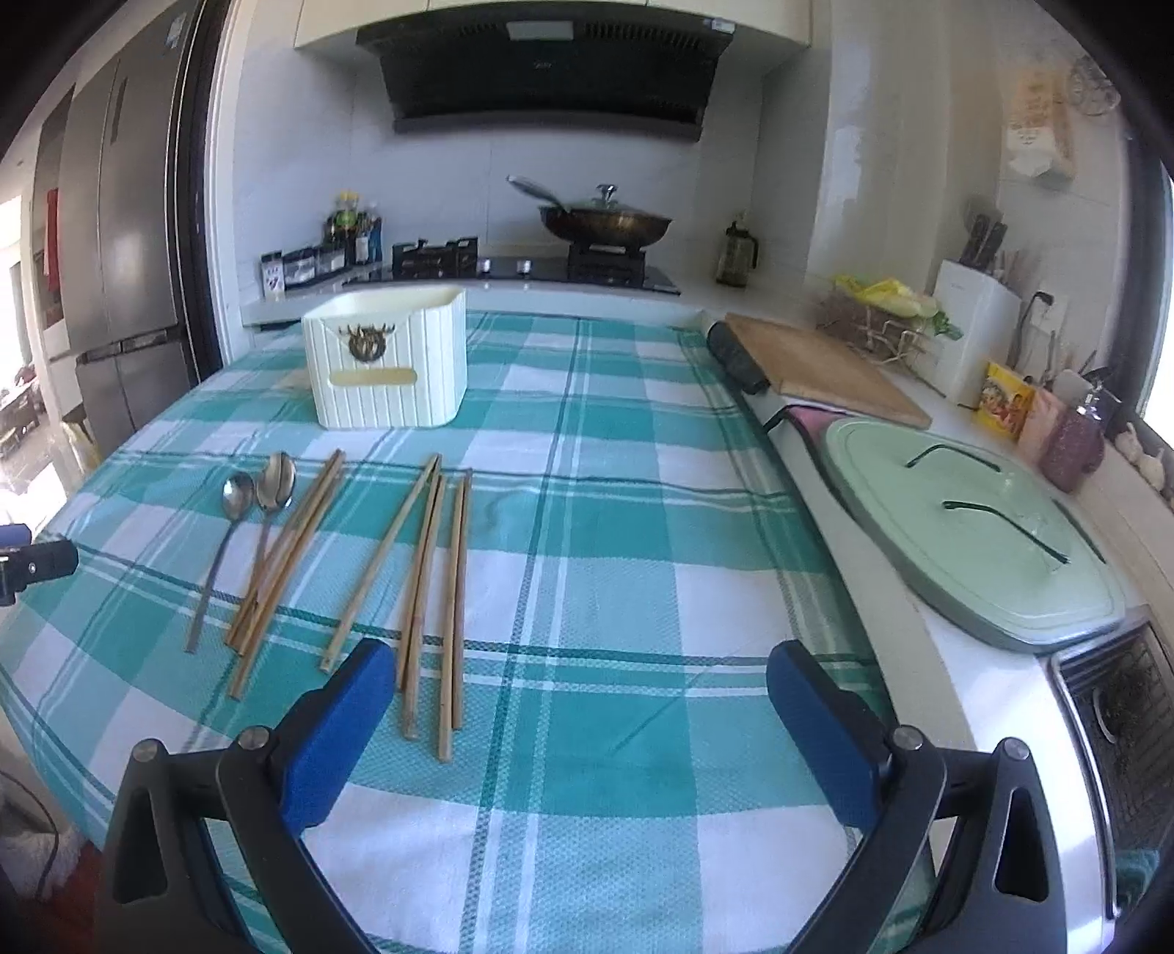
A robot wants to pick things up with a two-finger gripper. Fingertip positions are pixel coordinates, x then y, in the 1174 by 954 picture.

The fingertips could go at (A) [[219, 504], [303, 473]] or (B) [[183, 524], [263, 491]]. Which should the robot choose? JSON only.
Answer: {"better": "A", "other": "finger_hits_object"}

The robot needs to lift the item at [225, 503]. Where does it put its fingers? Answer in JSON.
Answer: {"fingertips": [[218, 509], [302, 470]]}

